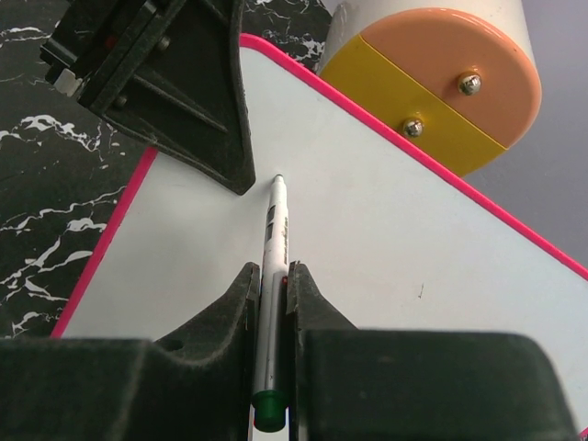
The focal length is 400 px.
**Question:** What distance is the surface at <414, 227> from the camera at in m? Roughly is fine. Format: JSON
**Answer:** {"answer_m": 0.24}

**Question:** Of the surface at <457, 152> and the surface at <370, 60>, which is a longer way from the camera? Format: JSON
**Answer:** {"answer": "surface at <457, 152>"}

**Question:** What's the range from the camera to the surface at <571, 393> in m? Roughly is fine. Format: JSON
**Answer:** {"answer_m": 0.32}

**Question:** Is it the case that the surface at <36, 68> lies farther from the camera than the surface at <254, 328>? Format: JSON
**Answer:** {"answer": true}

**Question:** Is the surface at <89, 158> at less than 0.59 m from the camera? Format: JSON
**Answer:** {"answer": true}

